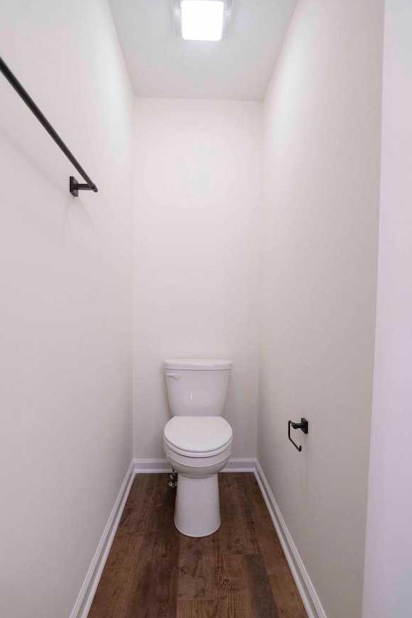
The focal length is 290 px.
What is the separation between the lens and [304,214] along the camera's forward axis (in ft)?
3.96

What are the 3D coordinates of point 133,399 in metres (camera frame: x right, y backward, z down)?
(-0.49, -1.91, 0.61)

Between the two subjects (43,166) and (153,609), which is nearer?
(43,166)

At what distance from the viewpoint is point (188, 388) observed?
69.2 inches

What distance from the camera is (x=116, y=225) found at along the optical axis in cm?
153

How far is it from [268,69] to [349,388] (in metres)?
1.82

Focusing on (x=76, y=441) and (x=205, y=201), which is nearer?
(x=76, y=441)

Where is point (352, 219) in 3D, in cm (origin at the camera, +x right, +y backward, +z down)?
(42, -84, -25)

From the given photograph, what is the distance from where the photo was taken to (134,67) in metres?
1.71

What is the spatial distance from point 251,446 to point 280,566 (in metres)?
0.78

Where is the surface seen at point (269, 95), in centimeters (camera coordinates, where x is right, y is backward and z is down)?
(38, -180, -128)

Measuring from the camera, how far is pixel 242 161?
6.43 feet

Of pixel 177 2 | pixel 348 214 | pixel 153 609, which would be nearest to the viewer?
pixel 348 214

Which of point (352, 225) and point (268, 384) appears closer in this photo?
point (352, 225)

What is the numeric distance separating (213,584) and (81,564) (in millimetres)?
535

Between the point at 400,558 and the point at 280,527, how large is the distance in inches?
30.3

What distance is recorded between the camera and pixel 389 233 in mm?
716

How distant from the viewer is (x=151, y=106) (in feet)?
6.32

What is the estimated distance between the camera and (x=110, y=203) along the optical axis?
1.41m

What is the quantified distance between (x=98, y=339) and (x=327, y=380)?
2.98ft

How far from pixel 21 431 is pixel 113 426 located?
2.73 ft

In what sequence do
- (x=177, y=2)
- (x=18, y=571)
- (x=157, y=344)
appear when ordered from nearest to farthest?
1. (x=18, y=571)
2. (x=177, y=2)
3. (x=157, y=344)

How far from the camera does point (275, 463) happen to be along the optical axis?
1507 millimetres
